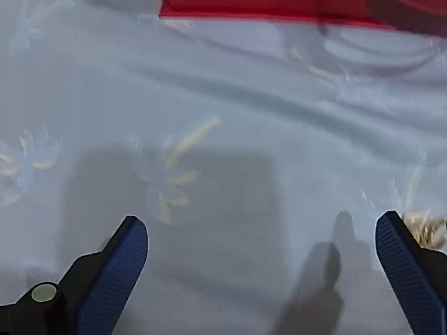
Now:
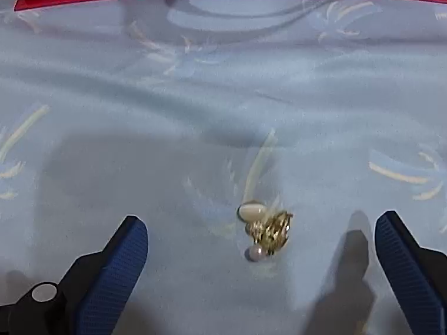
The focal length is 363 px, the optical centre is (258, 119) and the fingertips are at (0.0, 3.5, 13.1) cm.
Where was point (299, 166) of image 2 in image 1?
[442, 184]
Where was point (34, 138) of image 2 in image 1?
[209, 148]
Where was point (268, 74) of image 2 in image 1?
[416, 107]
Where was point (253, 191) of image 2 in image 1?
[412, 203]
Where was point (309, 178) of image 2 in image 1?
out of view
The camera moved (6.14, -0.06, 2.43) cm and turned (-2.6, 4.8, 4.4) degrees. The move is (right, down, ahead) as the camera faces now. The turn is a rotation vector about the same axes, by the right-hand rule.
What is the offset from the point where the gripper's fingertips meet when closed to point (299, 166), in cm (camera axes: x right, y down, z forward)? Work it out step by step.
In image 1: (442, 184)
Lens distortion: too large to triangulate
Estimated depth ≈ 14.0 cm
Right of the camera = (x − centre x) × depth ÷ focal length = (299 − 258) × 14.0 ÷ 363 = 1.6 cm
Down from the camera = (y − centre y) × depth ÷ focal length = (166 − 119) × 14.0 ÷ 363 = 1.8 cm
Offset = (right, down, depth) − fingertips = (1.6, 1.8, 14.0) − (0.0, 3.5, 13.1) = (1.6, -1.7, 0.9) cm
Would the fingertips close on that exact spot? maybe
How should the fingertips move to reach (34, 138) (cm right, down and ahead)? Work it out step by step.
In image 1: (209, 148)
Lens distortion: too large to triangulate
Estimated depth ≈ 13.3 cm
Right of the camera ≈ -9.5 cm
Down from the camera ≈ 0.8 cm
Offset = (right, down, depth) − fingertips = (-9.5, 0.8, 13.3) − (0.0, 3.5, 13.1) = (-9.5, -2.7, 0.2) cm
Would the fingertips close on that exact spot? no
